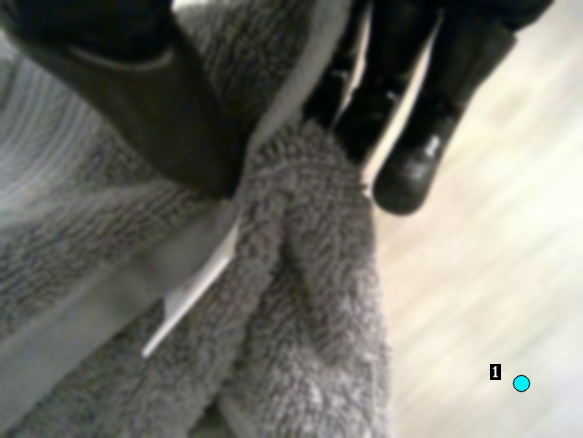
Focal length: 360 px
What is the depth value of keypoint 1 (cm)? 43.9
